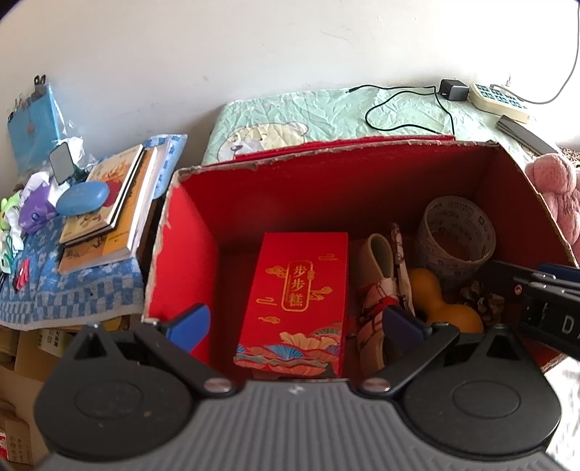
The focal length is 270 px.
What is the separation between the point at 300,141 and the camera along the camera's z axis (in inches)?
16.04

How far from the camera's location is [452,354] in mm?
78

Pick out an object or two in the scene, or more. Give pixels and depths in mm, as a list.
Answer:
- open red cardboard box (196, 232): 219 mm
- blue oval case (83, 198): 329 mm
- beige strap (381, 275): 213 mm
- red gift carton (295, 301): 211 mm

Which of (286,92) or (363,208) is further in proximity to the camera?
(286,92)

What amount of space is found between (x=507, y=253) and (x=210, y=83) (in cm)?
59.3

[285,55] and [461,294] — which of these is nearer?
[461,294]

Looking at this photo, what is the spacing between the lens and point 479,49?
15.58 inches

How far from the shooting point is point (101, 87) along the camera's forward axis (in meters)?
0.424

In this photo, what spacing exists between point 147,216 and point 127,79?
0.362 meters

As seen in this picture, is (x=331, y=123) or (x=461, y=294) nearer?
(x=461, y=294)

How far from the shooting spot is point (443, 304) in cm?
19.9

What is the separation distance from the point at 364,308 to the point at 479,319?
10.1cm

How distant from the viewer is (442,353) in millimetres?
73

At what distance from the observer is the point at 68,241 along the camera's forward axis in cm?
33.1

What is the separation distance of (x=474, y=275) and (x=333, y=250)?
5.41 inches

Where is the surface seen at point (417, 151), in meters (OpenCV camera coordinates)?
(0.099, -0.072, 0.197)

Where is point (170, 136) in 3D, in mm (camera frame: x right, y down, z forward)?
(-269, -219, 497)

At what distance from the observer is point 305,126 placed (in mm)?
432
